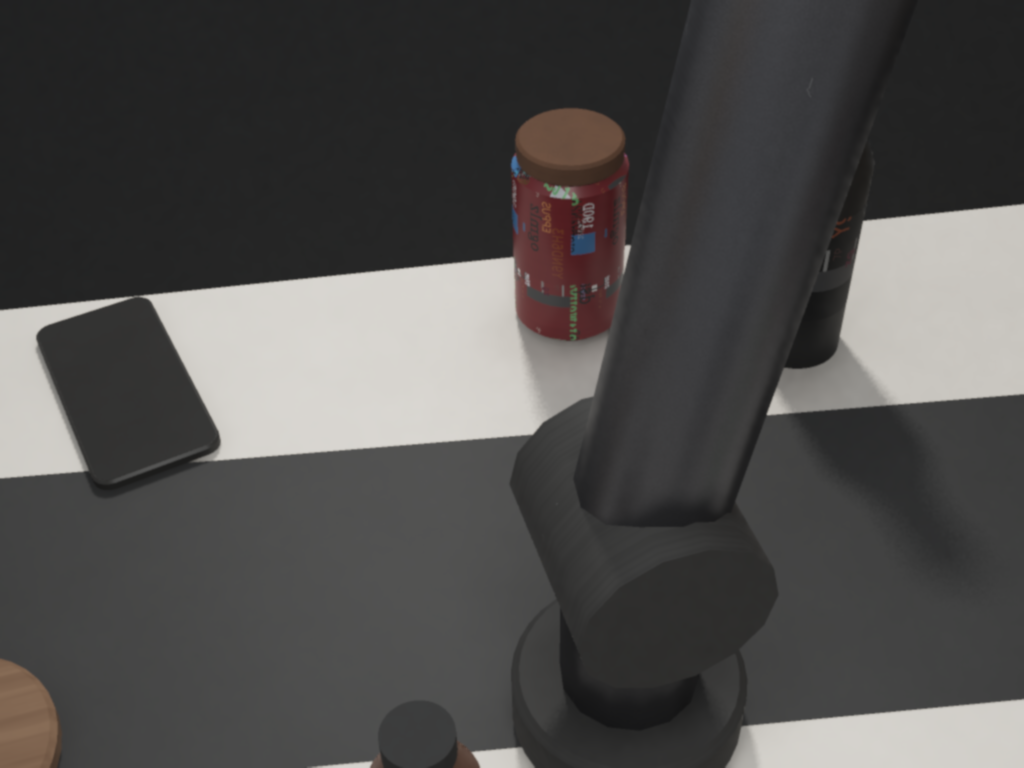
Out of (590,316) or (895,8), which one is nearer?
(895,8)

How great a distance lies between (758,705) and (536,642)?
0.382ft

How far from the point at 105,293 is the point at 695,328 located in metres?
1.935

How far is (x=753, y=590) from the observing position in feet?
1.740

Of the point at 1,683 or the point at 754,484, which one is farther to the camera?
the point at 754,484

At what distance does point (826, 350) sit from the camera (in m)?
0.828

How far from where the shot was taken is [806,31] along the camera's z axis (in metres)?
0.377

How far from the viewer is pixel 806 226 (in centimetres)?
42.5

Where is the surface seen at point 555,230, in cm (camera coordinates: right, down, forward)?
(2.6, -9.2, 78.9)

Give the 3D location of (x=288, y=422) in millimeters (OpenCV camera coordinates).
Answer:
(-137, 24, 807)

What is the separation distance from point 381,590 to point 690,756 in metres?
0.199

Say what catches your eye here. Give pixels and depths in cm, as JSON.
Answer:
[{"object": "phone", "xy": [126, 393], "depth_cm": 81.6}]

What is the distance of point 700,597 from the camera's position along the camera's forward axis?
522 mm

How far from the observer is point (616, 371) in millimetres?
484

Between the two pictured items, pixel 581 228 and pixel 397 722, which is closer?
pixel 397 722

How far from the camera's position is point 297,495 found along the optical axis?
30.03 inches

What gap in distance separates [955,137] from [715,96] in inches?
90.10

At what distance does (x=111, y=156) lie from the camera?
2.529 m
